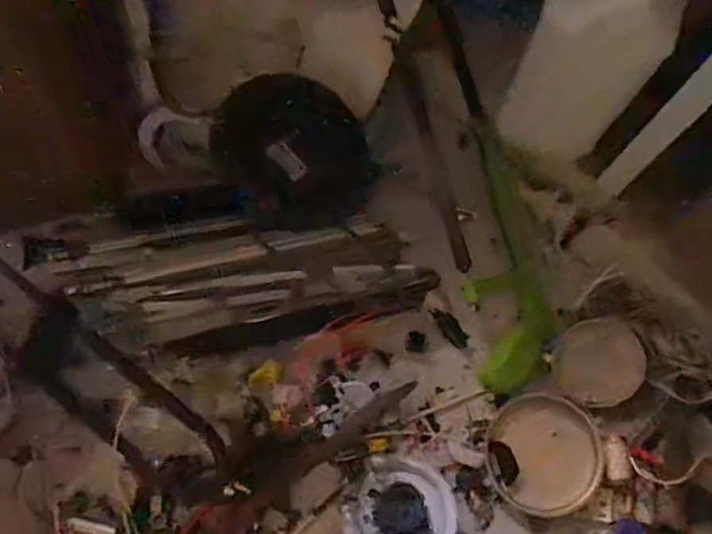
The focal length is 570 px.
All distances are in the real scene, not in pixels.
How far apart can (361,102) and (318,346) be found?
0.260 meters

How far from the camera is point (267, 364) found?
0.578m

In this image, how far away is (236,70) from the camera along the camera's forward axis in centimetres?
59.8

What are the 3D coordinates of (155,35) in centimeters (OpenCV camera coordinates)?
(-20.1, -23.2, 57.2)

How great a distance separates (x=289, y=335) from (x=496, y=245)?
24.0 cm

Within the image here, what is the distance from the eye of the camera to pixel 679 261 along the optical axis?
56.5 centimetres

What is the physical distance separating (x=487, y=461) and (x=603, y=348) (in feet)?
0.551

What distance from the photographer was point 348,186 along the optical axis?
2.056 feet

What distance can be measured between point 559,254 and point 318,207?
262mm

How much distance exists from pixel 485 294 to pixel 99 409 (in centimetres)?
40.3

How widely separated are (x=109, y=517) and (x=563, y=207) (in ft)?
1.768

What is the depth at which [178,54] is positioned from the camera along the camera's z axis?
0.585 metres

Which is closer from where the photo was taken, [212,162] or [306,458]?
[306,458]

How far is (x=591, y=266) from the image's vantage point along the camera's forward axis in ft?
1.954

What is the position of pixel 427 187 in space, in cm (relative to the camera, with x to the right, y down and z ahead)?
(7.8, -8.6, 61.9)

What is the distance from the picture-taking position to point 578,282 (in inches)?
23.48

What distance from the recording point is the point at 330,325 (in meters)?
0.598

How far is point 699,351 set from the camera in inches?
22.44

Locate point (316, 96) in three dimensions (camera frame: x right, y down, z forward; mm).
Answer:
(-42, -181, 609)

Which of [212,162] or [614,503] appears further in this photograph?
[212,162]
